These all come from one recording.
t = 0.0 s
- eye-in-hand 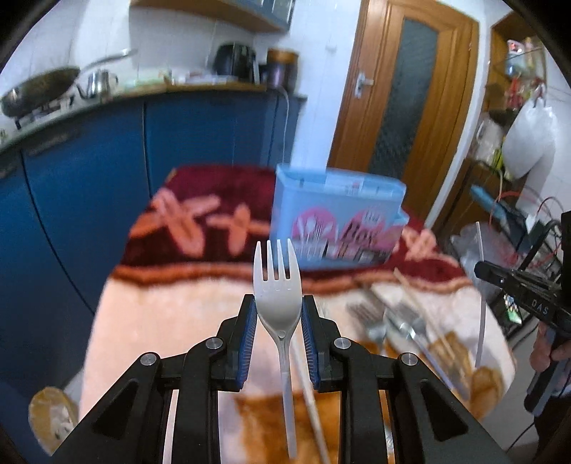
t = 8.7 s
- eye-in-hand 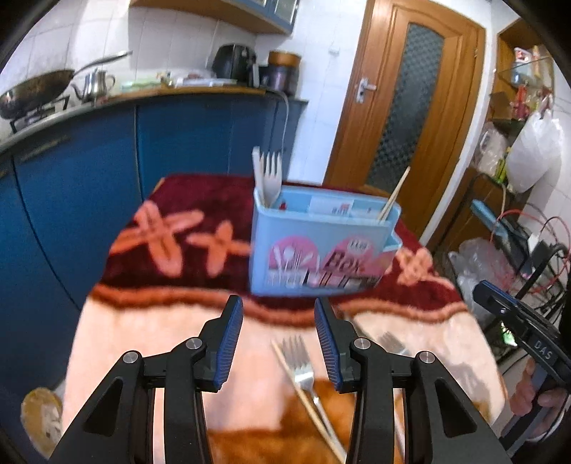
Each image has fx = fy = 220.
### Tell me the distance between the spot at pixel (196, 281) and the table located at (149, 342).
9.6cm

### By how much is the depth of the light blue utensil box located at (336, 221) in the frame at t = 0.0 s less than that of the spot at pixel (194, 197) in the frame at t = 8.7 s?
14.7cm

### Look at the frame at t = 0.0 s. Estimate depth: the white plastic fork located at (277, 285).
12.3cm

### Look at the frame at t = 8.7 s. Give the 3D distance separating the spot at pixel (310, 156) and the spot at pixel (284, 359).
157.8cm

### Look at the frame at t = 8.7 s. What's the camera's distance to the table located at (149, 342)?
17.4cm

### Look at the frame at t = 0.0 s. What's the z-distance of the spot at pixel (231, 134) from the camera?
88.4cm

